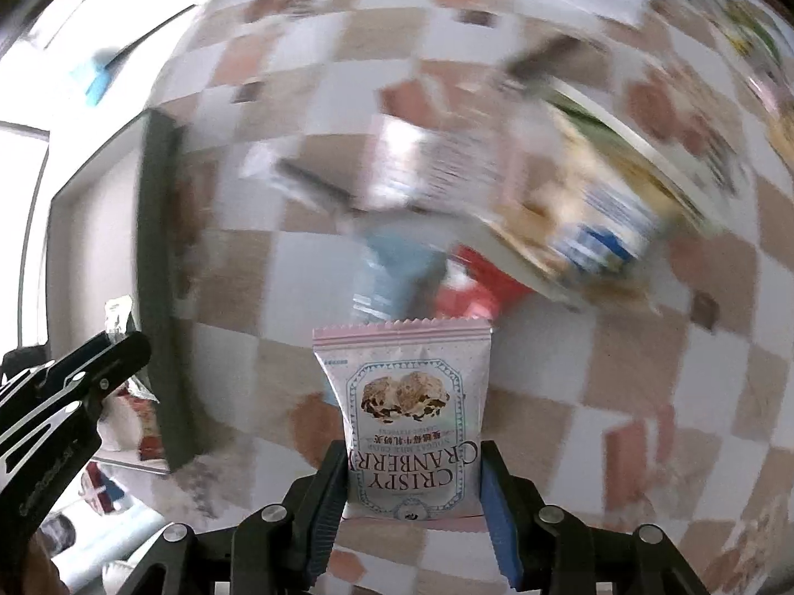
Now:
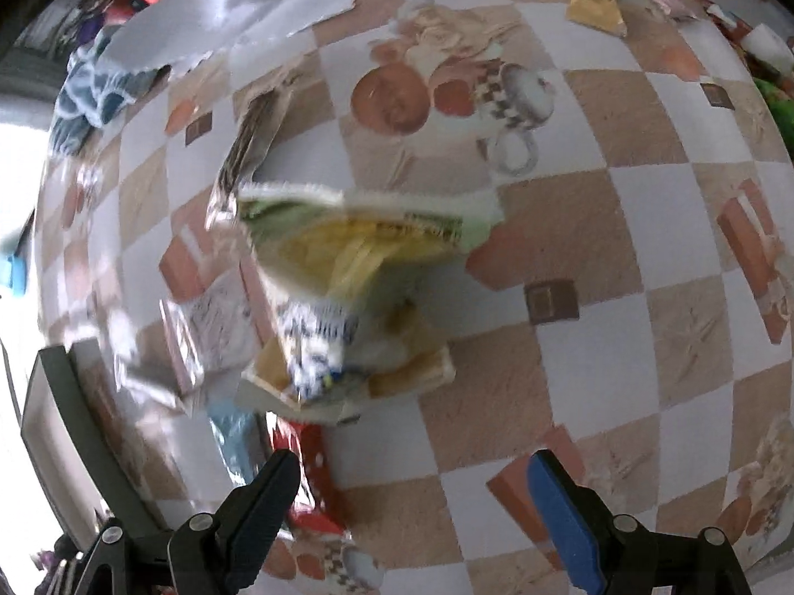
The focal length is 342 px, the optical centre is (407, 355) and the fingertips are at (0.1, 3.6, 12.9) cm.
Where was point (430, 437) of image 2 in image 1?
[589, 364]
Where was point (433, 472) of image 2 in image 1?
[573, 402]
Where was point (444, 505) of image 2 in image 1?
[564, 439]
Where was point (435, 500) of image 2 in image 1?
[559, 431]
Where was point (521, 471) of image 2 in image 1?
[639, 435]
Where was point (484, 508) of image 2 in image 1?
[589, 457]
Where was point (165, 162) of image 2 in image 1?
[423, 21]
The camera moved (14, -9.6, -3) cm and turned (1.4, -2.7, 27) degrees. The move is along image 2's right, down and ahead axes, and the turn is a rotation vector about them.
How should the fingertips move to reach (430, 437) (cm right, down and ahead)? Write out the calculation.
Same point in image 1: (589, 364)
Lens distortion: too large to triangulate
Estimated depth ~ 19.1 cm
Right of the camera = (x - centre x) * depth / focal length = (430 - 407) * 19.1 / 342 = 1.3 cm
Down from the camera = (y - centre y) * depth / focal length = (437 - 355) * 19.1 / 342 = 4.6 cm
Offset = (right, down, depth) - fingertips = (1.3, 4.6, 19.1) - (0.1, 3.6, 12.9) = (1.2, 1.0, 6.2) cm
If I closed now, would that point be between the fingertips? no
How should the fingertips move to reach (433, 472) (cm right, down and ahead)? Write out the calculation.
Same point in image 1: (573, 402)
Lens distortion: too large to triangulate
Estimated depth ~ 19.5 cm
Right of the camera ~ 1.5 cm
Down from the camera ~ 7.0 cm
Offset = (right, down, depth) - fingertips = (1.5, 7.0, 19.5) - (0.1, 3.6, 12.9) = (1.4, 3.4, 6.6) cm
If I closed now, would that point be between the fingertips? no
